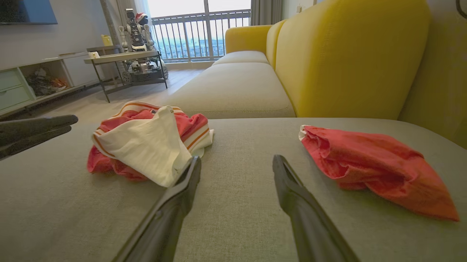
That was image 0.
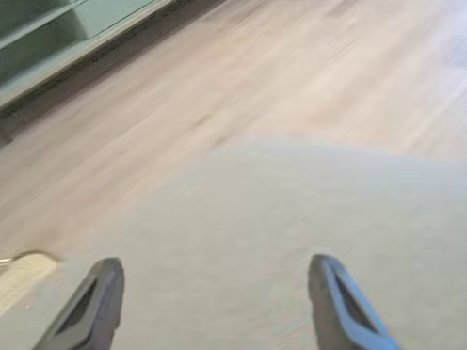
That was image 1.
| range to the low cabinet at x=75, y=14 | 196 cm. |
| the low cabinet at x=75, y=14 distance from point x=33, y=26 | 18 cm. |
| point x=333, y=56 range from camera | 151 cm. |
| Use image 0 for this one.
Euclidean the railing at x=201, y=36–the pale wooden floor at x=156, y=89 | 198 cm. |
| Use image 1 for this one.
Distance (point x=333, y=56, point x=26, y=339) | 134 cm. |
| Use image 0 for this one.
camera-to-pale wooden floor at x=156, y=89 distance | 237 cm. |
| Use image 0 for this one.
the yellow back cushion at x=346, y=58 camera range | 49 cm. |
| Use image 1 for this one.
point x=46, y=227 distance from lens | 126 cm. |
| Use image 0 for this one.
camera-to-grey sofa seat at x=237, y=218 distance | 21 cm. |
